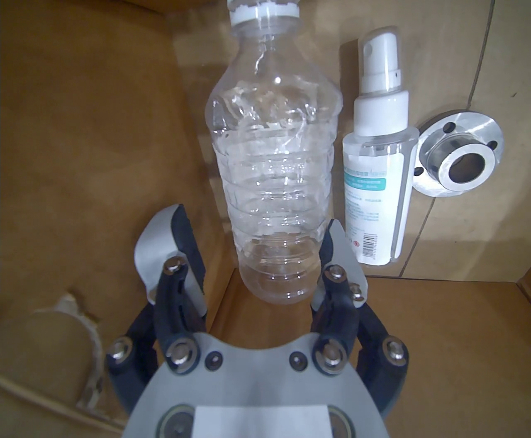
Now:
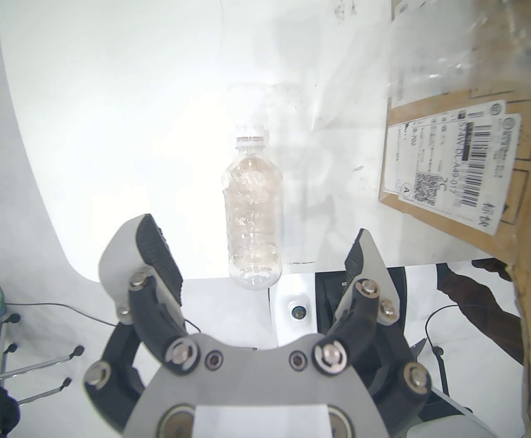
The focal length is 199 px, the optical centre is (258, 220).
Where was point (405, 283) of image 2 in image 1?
hidden
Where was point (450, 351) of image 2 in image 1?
hidden
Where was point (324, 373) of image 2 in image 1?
on the gripper
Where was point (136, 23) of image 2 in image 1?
out of view
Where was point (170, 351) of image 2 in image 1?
on the gripper
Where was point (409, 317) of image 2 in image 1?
hidden
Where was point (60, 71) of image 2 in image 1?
out of view
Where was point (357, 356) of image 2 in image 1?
on the gripper
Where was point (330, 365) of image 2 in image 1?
on the gripper
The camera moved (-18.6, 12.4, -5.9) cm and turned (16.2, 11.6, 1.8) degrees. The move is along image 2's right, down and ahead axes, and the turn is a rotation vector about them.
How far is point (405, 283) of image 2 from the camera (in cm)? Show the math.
In image 1: hidden, so can't triangulate
Depth ≈ 62.4 cm
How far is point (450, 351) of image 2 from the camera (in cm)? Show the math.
In image 1: hidden, so can't triangulate
Depth ≈ 120.2 cm
